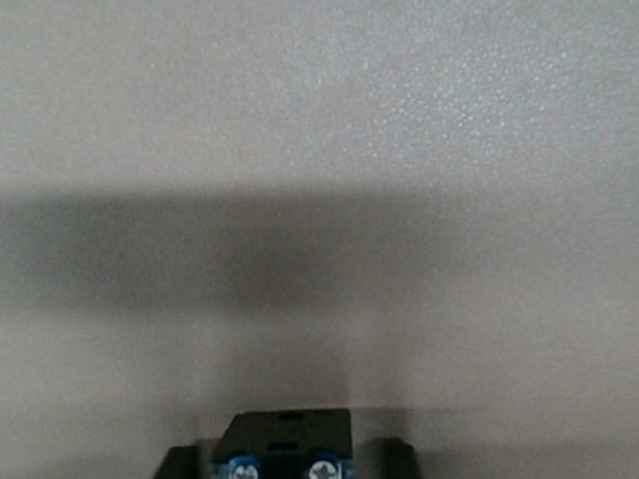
Q1. Let me know the depth of the point at (361, 475). (Unit: millimeters) Use a full sentence.
A1. The distance between the lens and the point at (361, 475) is 150 mm.

Q2. In the actual world, the point at (583, 348) is how far from the point at (534, 414) (millimeters)? Use a full sentence.
A2. Going straight from the point at (583, 348) to the point at (534, 414) covers 20 mm.

Q3. Distance between the point at (192, 230) and the point at (361, 475) please
(Unit: millimeters) Use a full sentence.
A3. In the real scene, the point at (192, 230) and the point at (361, 475) are separated by 72 mm, point to point.

